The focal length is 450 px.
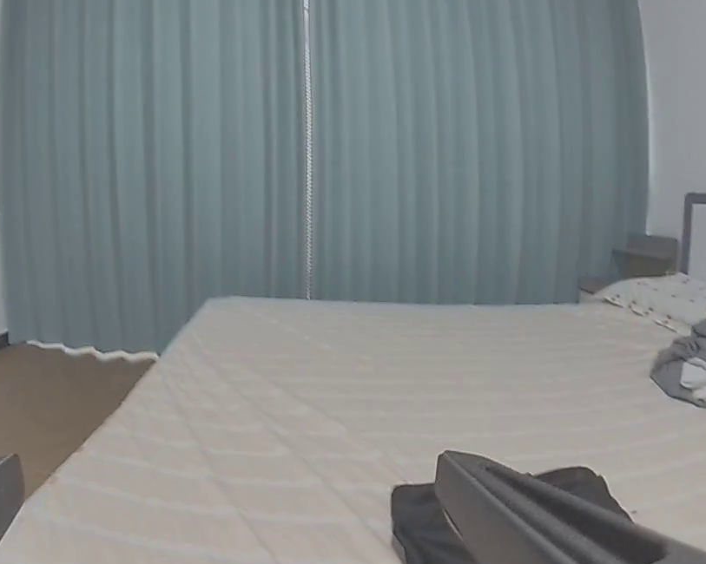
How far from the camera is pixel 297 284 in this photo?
6.797 feet

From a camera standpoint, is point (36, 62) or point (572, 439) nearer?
point (572, 439)

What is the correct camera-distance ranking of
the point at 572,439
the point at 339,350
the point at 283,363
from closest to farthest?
the point at 572,439, the point at 283,363, the point at 339,350

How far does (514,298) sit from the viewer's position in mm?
2173

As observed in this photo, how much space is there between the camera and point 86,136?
1849 mm

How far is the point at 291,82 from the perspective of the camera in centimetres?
190.0

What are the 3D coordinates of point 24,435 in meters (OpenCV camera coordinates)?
(-1.092, 0.566, 1.246)

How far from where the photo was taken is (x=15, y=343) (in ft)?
6.701

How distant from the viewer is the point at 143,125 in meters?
1.872

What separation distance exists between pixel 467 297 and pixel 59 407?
72.25 inches

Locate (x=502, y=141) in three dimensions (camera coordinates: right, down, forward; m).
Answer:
(0.698, -0.621, 2.023)

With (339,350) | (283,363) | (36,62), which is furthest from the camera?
(36,62)

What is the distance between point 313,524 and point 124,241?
1.853 metres

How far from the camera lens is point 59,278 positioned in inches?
77.97

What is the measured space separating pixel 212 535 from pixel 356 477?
0.234 metres

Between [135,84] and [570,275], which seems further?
[570,275]

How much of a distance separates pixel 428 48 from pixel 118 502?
2055 mm

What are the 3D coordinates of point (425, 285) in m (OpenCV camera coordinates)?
(0.331, 0.019, 2.123)

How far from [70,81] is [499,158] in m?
2.099

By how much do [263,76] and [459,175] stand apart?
0.991 metres

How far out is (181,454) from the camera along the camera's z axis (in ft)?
2.078

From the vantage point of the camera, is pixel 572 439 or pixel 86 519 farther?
pixel 572 439

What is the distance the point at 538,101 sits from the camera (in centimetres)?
199.8
